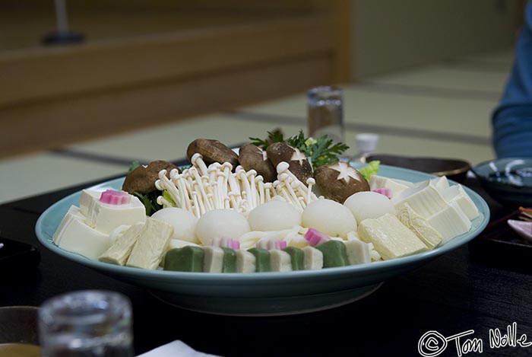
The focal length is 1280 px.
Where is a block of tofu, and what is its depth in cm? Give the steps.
Location: (390, 237)
Edges: (359, 224), (424, 250)
Size in pixels = √((424 - 359)² + (250 - 224)²) = 70 px
True size ≈ 6.4 cm
Distance = focal length × true size / size in pixels = 1280 × 6.4 / 70 = 117.0 cm
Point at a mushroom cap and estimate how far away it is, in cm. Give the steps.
Location: (340, 181)
Edges: (314, 176), (368, 185)
Size in pixels = √((368 - 314)² + (185 - 176)²) = 55 px
True size ≈ 5.5 cm
Distance = focal length × true size / size in pixels = 1280 × 5.5 / 55 = 128.0 cm
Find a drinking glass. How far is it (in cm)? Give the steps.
Location: (325, 113)
Edges: (321, 86), (330, 138)
Size in pixels = √((330 - 321)² + (138 - 86)²) = 53 px
True size ≈ 7.7 cm
Distance = focal length × true size / size in pixels = 1280 × 7.7 / 53 = 186.0 cm
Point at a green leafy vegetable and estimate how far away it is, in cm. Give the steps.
Location: (307, 147)
Edges: (249, 138), (342, 153)
Size in pixels = √((342 - 249)² + (153 - 138)²) = 94 px
True size ≈ 9.9 cm
Distance = focal length × true size / size in pixels = 1280 × 9.9 / 94 = 134.8 cm
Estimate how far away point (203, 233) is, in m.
1.174
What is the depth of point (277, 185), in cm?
125.3
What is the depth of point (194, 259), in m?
1.128
